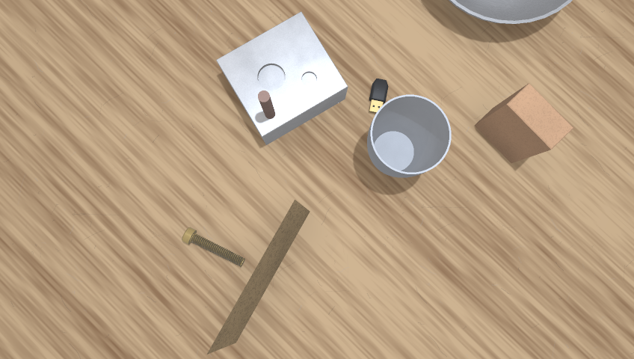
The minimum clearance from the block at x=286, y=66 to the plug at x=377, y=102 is 2.4 cm.
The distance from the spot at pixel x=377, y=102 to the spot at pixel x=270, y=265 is 19.0 cm.
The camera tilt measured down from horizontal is 84°.
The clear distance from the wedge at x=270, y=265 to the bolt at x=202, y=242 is 1.7 cm.
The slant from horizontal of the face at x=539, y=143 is 89°.
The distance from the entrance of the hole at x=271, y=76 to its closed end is 0.5 cm.
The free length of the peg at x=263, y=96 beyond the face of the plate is 5.8 cm.
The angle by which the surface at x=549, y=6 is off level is 60°.
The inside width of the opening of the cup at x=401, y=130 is 6.3 cm.
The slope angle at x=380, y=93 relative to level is 0°.
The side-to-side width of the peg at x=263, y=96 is 1.0 cm.
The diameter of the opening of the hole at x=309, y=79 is 1.4 cm.
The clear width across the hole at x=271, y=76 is 2.6 cm.
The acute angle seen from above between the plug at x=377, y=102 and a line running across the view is 79°.
